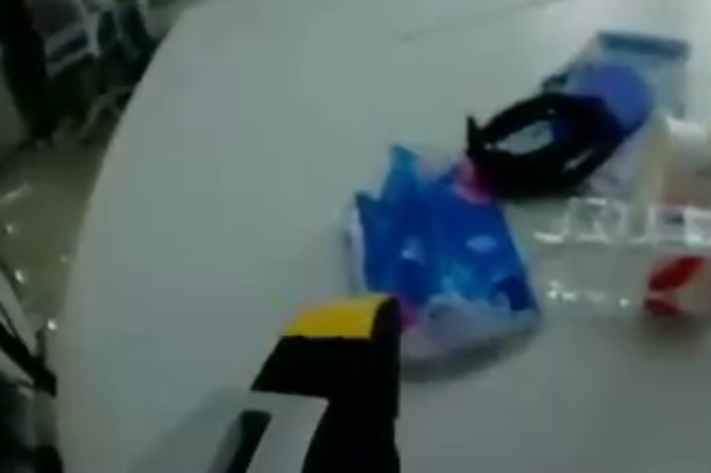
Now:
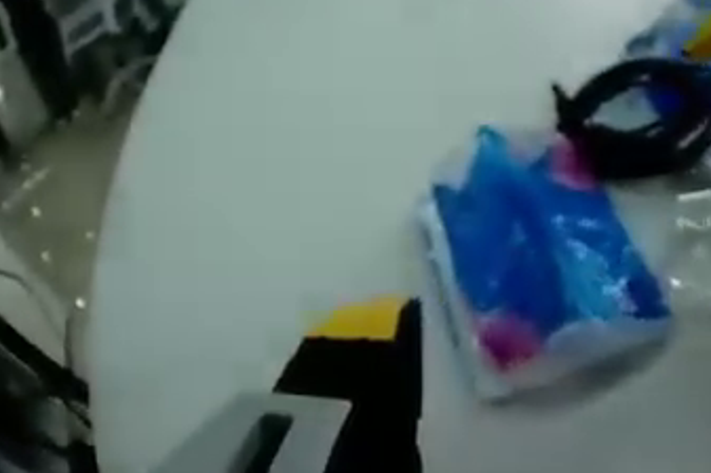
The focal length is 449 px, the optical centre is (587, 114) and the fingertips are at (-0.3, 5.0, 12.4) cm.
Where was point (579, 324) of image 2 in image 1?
[462, 314]
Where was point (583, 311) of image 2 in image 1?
[466, 303]
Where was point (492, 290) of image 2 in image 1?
[392, 284]
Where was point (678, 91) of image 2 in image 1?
[573, 122]
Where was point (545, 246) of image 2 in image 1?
[440, 248]
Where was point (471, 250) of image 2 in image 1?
[380, 250]
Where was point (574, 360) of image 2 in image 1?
[455, 343]
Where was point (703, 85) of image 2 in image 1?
[599, 116]
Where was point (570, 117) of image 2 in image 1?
[476, 143]
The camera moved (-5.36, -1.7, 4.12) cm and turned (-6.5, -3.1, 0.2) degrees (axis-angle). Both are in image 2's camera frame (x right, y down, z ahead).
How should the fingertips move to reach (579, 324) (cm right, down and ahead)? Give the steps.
Same point in image 1: (462, 314)
Lens distortion: too large to triangulate
Depth by eye ~ 16.6 cm
Right of the camera ~ -0.3 cm
Down from the camera ~ 8.4 cm
From the fingertips = (right, down, depth) - fingertips = (-0.3, 8.4, 16.6) - (-0.3, 5.0, 12.4) = (0.0, 3.4, 4.2) cm
Between the fingers? no
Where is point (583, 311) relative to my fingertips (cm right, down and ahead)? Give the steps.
Same point in image 1: (466, 303)
Lens distortion: too large to triangulate
Depth by eye ~ 16.8 cm
Right of the camera ~ -0.2 cm
Down from the camera ~ 7.9 cm
From the fingertips = (right, down, depth) - fingertips = (-0.2, 7.9, 16.8) - (-0.3, 5.0, 12.4) = (0.1, 2.9, 4.4) cm
Between the fingers? no
